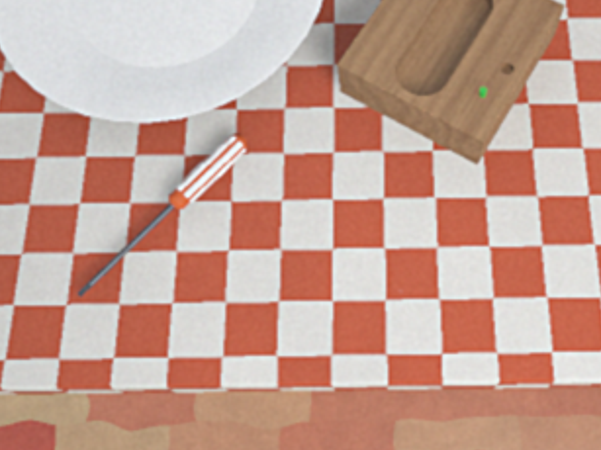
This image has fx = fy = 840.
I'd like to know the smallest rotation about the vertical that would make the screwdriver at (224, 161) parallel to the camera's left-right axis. ~46 deg
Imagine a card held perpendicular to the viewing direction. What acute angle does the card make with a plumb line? ~72 deg
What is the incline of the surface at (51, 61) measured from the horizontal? ~24 deg
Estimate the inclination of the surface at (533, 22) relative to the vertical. ~90 deg
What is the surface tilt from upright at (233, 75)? ~66 deg
